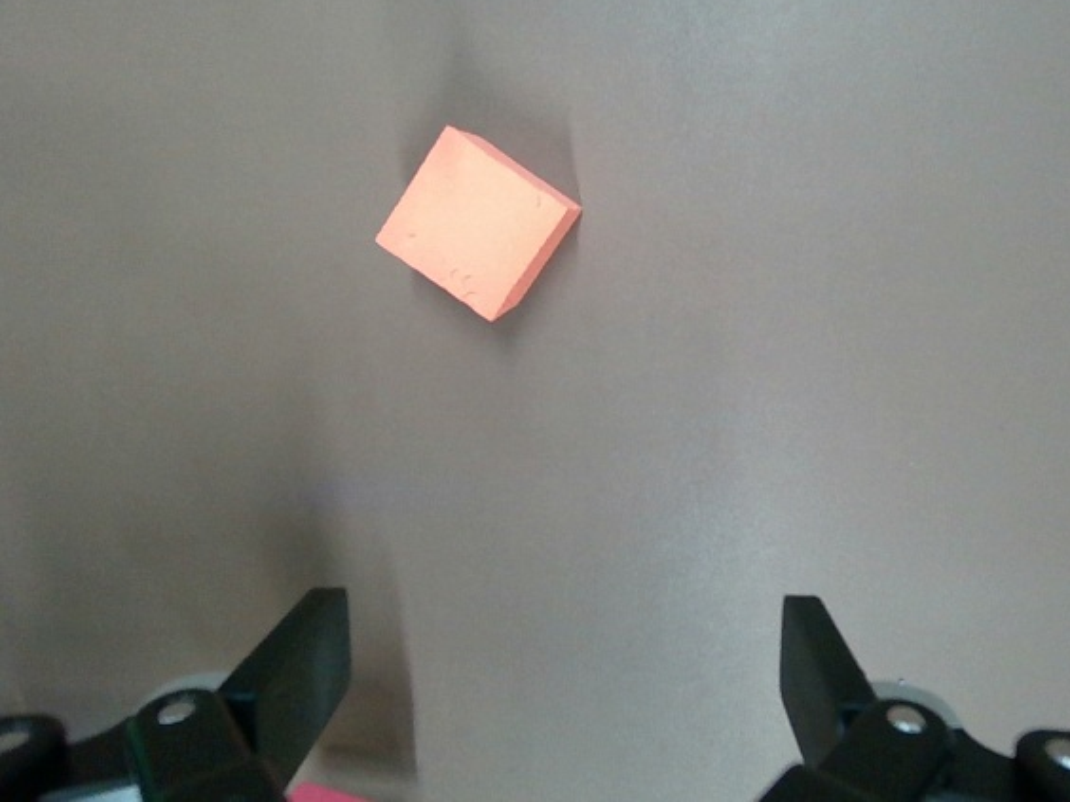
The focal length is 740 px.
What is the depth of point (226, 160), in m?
0.374
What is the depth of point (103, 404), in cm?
41.1
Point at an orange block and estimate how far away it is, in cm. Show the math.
Location: (479, 222)
Edge pixels: (436, 281), (517, 164)
Size in pixels = sqrt((517 - 436)**2 + (281 - 164)**2) = 142 px
Real size ~ 6.1 cm
Distance from the camera = focal length * real size / size in pixels = 740 * 6.1 / 142 = 31.8 cm
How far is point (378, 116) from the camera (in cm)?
36.4
